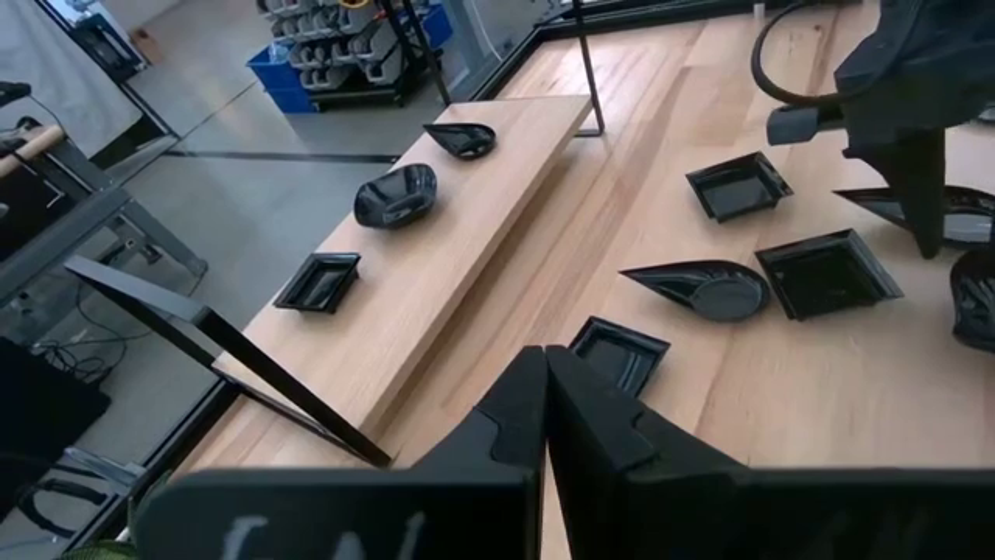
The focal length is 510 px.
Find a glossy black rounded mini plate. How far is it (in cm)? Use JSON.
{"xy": [395, 199], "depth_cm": 49.1}
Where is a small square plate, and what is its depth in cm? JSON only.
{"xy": [740, 187], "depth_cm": 40.9}
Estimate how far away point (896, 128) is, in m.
0.250
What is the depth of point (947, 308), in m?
0.292
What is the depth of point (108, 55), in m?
3.900
